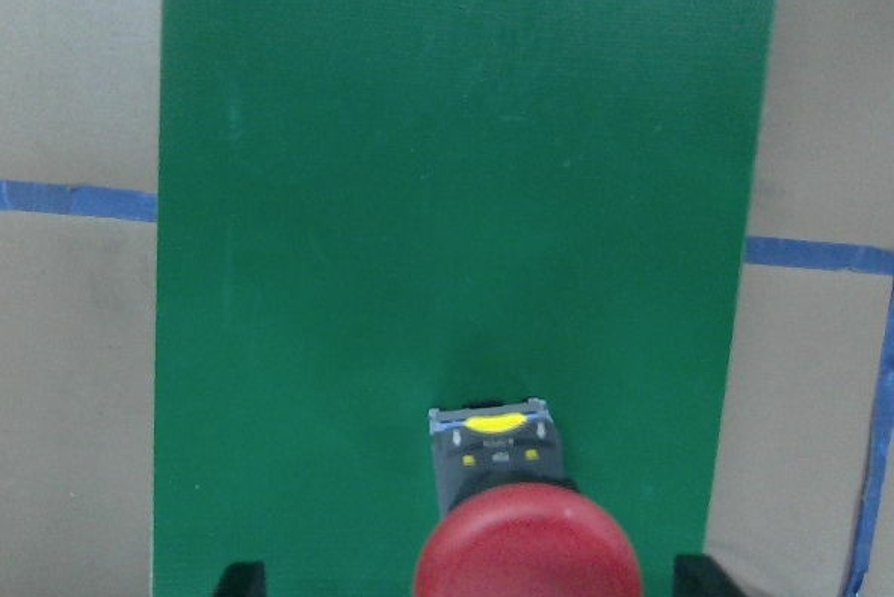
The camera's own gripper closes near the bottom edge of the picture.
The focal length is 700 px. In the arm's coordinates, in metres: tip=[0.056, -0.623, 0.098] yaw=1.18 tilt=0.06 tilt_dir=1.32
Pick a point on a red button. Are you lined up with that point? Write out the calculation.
Red button: pixel (526, 581)
Going straight down, the gripper lands at: (465, 576)
Error right in the image ≈ 0.013 m
Error up in the image ≈ 0.003 m
Image right, in the arm's axes = (cos(yaw), sin(yaw)) = (cos(1.18), sin(1.18)) = (0.381, 0.925)
Image up, in the arm's axes = (-sin(yaw), cos(yaw)) = (-0.925, 0.381)
Move = error right × image right + error up × image up = 0.013 × (0.381, 0.925) + 0.003 × (-0.925, 0.381) = (0.002, 0.013) m
Target = tip + move = (0.056, -0.623) + (0.002, 0.013) = (0.058, -0.610) m
Distance to move = √(0.002² + 0.013²) = 0.013 m
Lined up (within 0.02 m)? 0.013 < 0.02, so yes
